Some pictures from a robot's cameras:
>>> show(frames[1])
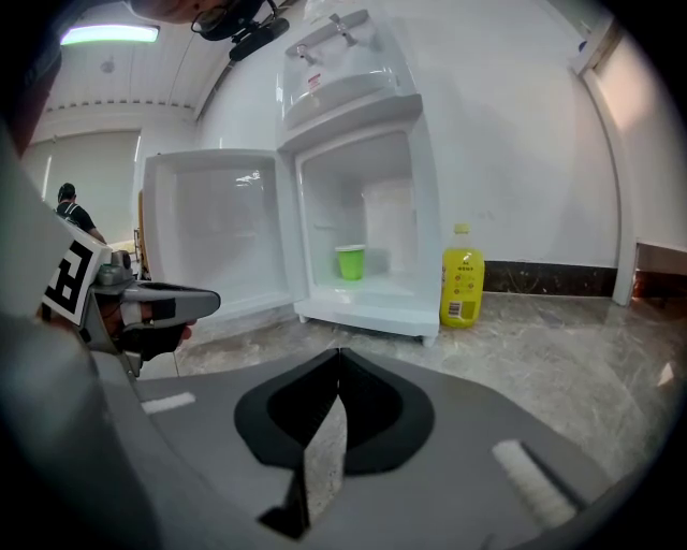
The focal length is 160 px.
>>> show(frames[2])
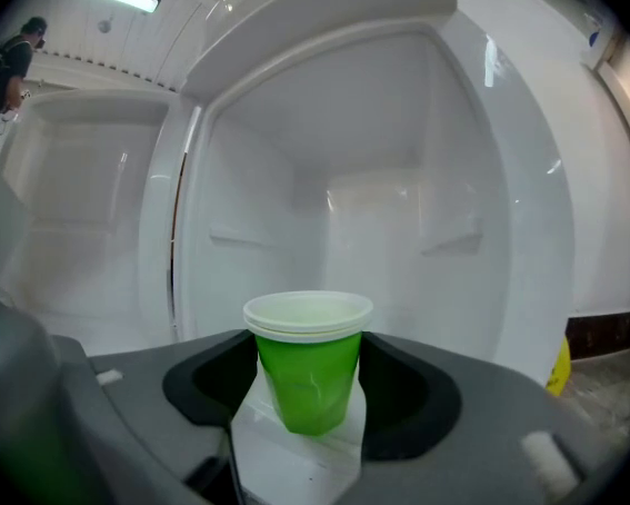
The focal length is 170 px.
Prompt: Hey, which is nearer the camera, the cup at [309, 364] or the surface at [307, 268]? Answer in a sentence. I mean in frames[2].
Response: Between the cup at [309, 364] and the surface at [307, 268], the one that comes first in depth is the cup at [309, 364].

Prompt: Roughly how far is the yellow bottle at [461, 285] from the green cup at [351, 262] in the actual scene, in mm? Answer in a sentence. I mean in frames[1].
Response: The yellow bottle at [461, 285] and the green cup at [351, 262] are 235 mm apart.

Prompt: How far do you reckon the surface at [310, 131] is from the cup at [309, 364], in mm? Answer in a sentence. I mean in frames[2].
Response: As the crow flies, the surface at [310, 131] to the cup at [309, 364] is 234 mm.

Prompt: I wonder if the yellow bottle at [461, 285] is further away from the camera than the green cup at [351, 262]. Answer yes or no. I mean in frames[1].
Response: No.

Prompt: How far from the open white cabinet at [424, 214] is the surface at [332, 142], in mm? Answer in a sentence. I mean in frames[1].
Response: The distance from the surface at [332, 142] to the open white cabinet at [424, 214] is 228 mm.

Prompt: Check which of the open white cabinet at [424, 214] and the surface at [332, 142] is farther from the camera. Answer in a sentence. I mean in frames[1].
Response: Between the open white cabinet at [424, 214] and the surface at [332, 142], the more distant from the lens is the surface at [332, 142].

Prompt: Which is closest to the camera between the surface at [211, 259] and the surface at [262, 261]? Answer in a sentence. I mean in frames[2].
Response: Between the surface at [211, 259] and the surface at [262, 261], the one that comes first in depth is the surface at [211, 259].

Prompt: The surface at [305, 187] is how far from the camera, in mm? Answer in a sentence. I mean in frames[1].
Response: The range from the camera to the surface at [305, 187] is 334 mm.

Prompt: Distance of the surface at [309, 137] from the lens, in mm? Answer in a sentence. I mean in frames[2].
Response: The z-distance from the camera to the surface at [309, 137] is 195 mm.

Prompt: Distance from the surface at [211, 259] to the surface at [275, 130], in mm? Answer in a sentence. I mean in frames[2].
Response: The estimated distance from the surface at [211, 259] to the surface at [275, 130] is 175 mm.

